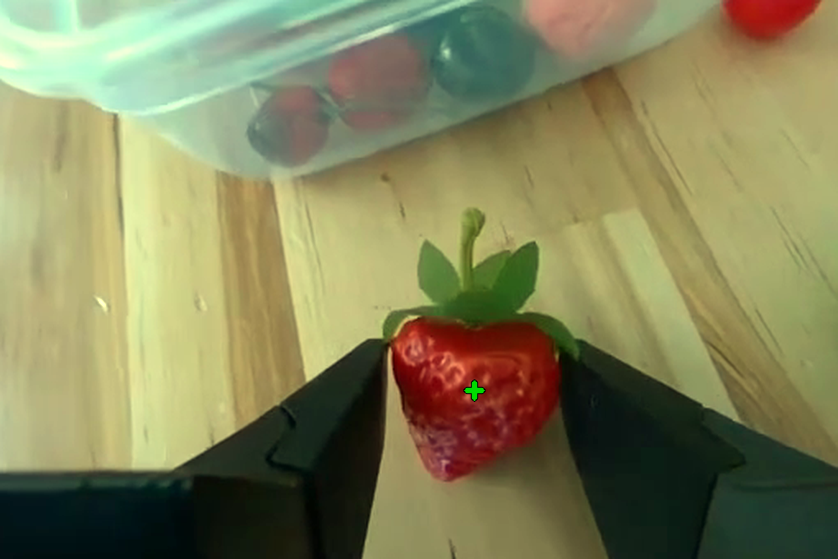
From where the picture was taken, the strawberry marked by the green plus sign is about 10 centimetres away.
